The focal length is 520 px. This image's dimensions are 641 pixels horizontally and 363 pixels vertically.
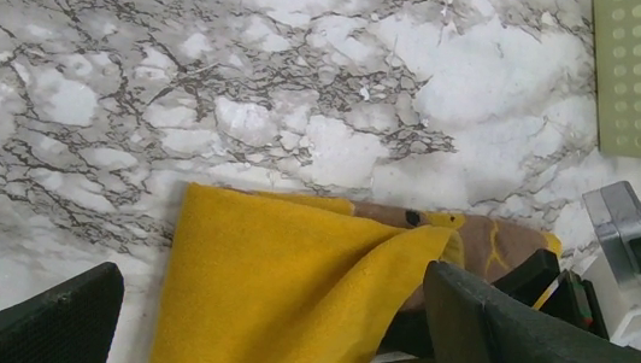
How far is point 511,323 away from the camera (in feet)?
0.318

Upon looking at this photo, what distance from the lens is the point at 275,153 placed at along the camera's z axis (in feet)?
0.995

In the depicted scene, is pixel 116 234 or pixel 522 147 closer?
pixel 116 234

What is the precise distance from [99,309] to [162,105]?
158 millimetres

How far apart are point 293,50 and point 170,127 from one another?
8.5 cm

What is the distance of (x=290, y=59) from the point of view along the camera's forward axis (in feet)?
0.994

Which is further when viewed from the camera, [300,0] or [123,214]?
[300,0]

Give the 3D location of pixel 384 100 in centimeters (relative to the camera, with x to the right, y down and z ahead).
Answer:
(4.1, -5.2, 34.3)

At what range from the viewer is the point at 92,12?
243 millimetres

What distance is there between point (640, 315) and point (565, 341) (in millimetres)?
207

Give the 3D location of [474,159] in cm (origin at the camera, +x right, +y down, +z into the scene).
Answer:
(11.4, -1.6, 39.5)

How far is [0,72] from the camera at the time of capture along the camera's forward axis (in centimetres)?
22.5

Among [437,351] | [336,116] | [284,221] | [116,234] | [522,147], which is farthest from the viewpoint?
[522,147]

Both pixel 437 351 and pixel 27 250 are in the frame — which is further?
pixel 27 250

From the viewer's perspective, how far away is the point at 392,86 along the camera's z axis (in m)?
0.345

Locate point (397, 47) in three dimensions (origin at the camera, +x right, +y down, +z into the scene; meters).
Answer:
(0.049, -0.086, 0.344)

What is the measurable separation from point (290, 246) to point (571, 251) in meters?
0.308

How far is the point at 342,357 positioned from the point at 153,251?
134mm

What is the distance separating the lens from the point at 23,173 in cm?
23.4

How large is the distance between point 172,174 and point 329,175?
9.9cm

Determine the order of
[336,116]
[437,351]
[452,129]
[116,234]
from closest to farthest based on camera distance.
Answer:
[437,351] < [116,234] < [336,116] < [452,129]

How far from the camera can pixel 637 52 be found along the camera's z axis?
0.428m

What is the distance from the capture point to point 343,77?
1.063 ft
